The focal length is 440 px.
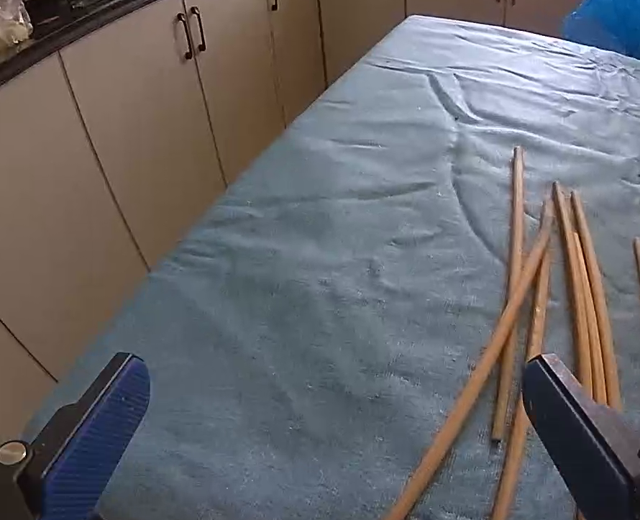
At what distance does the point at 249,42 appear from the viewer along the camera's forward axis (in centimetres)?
123.8

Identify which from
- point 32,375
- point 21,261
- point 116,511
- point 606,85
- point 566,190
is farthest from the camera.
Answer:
point 32,375

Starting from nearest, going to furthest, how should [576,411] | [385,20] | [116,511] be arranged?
[576,411] < [116,511] < [385,20]

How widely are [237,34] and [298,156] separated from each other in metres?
1.04

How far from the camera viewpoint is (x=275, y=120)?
153.2 centimetres

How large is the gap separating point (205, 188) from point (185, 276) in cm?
106.6

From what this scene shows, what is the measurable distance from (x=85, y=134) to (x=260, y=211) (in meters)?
0.72

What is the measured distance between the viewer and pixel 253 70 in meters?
1.31

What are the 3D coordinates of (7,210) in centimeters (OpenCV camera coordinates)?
(-59.5, -8.2, 68.3)

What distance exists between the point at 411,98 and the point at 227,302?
0.28 metres

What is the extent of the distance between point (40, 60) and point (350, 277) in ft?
2.54

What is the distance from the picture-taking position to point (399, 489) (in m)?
0.17

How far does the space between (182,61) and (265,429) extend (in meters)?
1.06

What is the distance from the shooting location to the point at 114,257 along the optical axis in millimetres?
997

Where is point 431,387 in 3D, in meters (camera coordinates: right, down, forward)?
(0.053, 0.061, 0.200)

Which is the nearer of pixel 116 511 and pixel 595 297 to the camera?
pixel 116 511

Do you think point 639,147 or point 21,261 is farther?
point 21,261

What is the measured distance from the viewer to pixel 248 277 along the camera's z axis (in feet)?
0.85

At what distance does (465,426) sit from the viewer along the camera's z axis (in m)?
0.18

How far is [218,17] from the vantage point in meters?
1.07

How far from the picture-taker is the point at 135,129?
0.95 metres

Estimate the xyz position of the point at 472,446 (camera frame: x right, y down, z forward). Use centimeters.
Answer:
(6.6, 8.4, 17.6)

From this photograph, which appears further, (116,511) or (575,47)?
(575,47)
